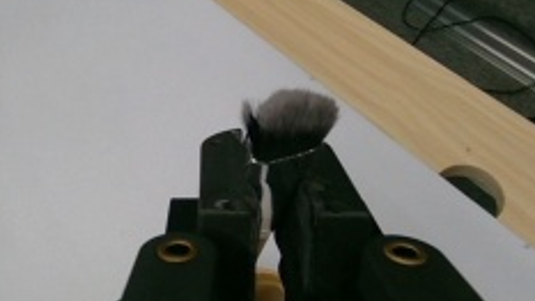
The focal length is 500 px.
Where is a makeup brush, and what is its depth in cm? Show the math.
Pixel: (292, 127)
Opposite edges: (251, 133), (336, 105)
Size in the image = sqrt((336 - 251)^2 + (133 - 105)^2) = 89 px
True size: about 1.6 cm
Depth = focal length * true size / size in the image = 500 * 1.6 / 89 = 9.0 cm
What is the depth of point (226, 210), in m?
0.078
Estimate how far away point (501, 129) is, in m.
0.395
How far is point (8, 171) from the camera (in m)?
0.431
